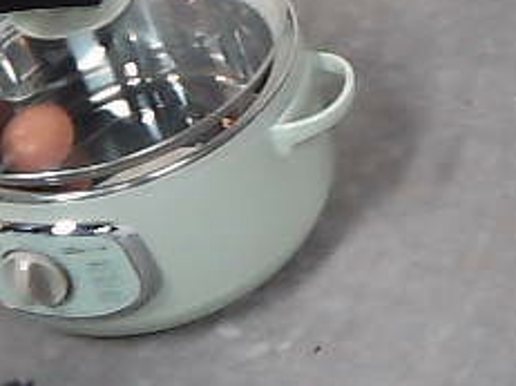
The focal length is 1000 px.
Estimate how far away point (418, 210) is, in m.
0.664
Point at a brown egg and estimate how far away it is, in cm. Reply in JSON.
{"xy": [41, 134], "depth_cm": 64.4}
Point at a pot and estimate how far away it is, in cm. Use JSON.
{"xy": [144, 186], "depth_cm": 52.3}
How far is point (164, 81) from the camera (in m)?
0.676
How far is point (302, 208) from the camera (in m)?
0.612
